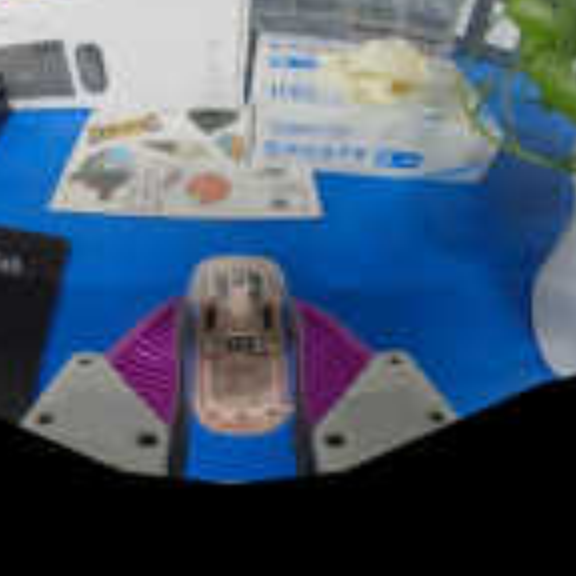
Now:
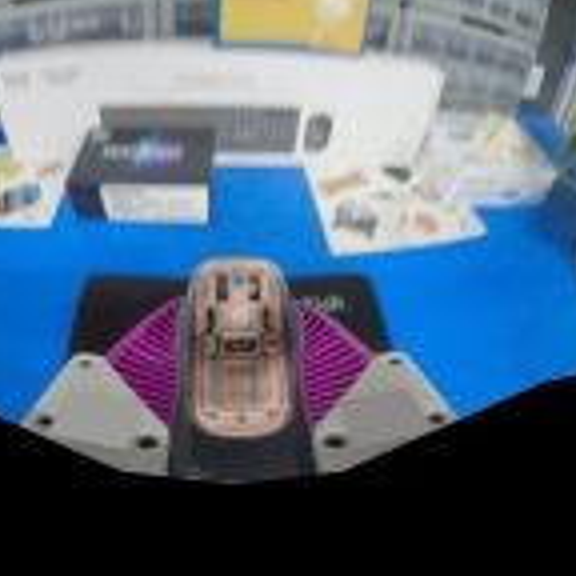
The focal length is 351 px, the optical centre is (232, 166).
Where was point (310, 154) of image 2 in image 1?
[92, 94]
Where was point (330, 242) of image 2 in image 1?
[54, 195]
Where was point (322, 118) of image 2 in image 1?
[89, 49]
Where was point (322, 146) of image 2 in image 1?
[102, 84]
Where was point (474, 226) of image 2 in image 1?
[306, 201]
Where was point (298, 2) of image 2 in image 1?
out of view
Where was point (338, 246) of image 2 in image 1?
[59, 201]
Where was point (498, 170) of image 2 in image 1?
[354, 113]
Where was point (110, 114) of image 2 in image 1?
out of view
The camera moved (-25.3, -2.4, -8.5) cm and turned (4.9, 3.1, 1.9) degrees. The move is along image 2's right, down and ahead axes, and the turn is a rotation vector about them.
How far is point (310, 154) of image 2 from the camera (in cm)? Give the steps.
Match in image 1: (92, 94)
Lens distortion: too large to triangulate
Depth by eye ≈ 41.2 cm
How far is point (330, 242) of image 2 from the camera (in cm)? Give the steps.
Match in image 1: (54, 195)
Lens distortion: too large to triangulate
Depth by eye ≈ 33.3 cm
